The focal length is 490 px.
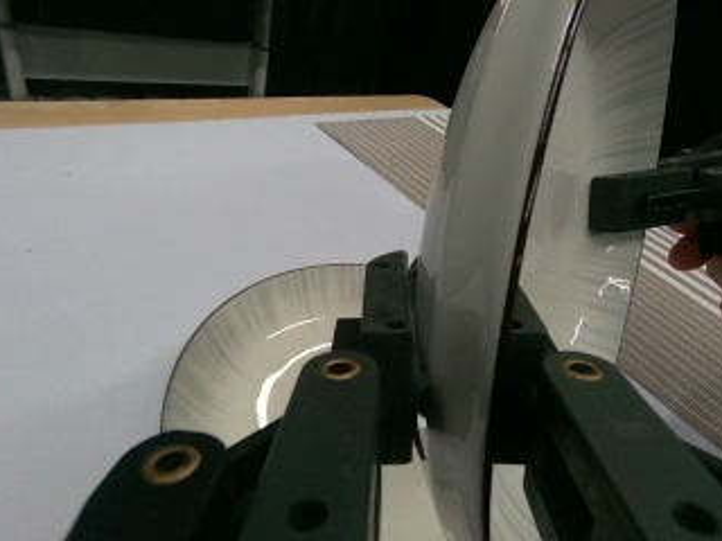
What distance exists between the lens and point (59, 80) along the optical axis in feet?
4.90

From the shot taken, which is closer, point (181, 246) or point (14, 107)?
point (181, 246)

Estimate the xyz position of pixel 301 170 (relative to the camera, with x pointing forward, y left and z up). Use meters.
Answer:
(0.432, 0.052, 0.088)

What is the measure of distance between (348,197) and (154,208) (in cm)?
15.0

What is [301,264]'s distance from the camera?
1.079 ft

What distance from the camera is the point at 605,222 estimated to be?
0.20 meters

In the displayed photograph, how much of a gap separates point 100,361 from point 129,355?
0.042ft

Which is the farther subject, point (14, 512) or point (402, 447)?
point (14, 512)

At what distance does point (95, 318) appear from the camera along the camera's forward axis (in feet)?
0.84

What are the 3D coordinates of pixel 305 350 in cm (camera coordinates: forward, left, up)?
(25.1, 2.8, -4.1)

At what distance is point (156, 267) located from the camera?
298 mm

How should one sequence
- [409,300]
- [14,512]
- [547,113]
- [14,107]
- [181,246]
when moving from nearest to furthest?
[547,113], [409,300], [14,512], [181,246], [14,107]

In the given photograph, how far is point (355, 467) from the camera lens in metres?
0.05

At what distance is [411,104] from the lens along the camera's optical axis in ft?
2.26

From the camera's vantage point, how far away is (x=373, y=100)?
673mm

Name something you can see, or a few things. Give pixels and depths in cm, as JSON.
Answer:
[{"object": "plate", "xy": [481, 226], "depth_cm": 6.8}]

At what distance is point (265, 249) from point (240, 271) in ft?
0.10

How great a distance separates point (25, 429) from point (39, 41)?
159.9 centimetres
